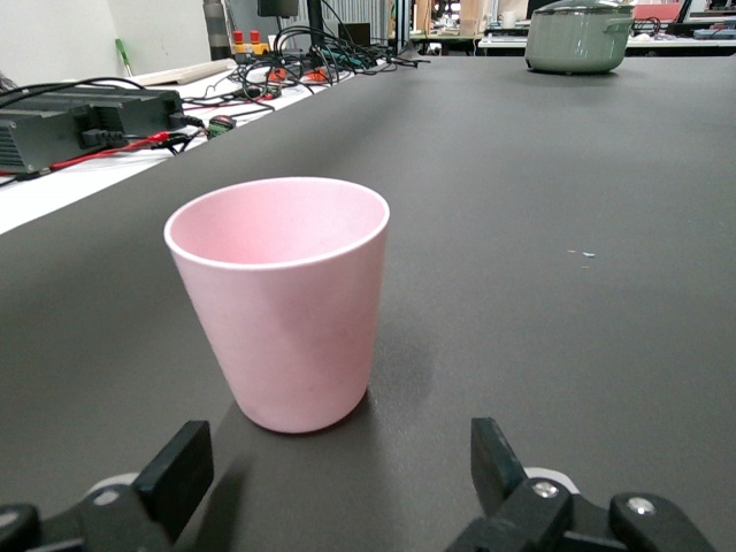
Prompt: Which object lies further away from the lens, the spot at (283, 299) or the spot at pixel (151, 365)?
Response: The spot at pixel (151, 365) is the farther one.

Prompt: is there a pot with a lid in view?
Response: Yes, at the back

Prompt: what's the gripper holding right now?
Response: Nothing, the jaws are open and empty

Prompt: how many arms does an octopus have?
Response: An octopus has eight arms.

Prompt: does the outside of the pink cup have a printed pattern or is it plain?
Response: Plain, no printed pattern

